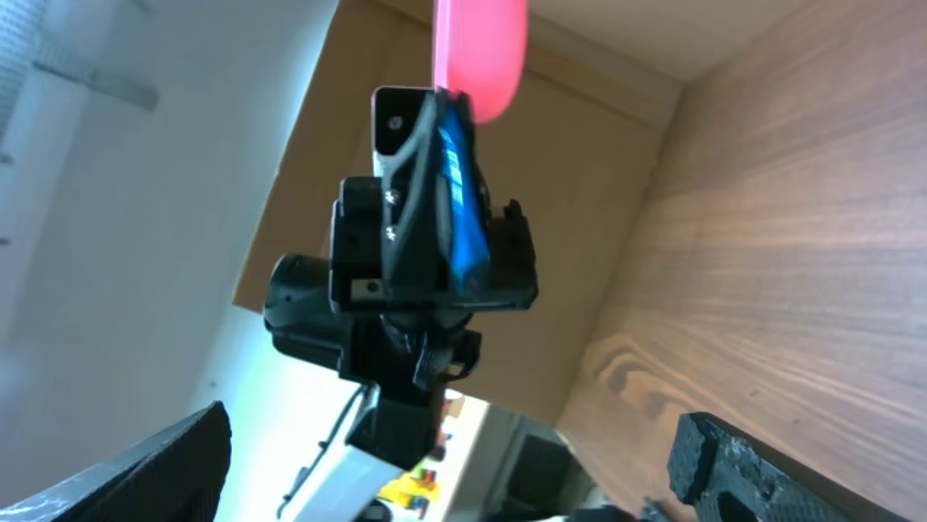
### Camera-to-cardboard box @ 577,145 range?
995 millimeters

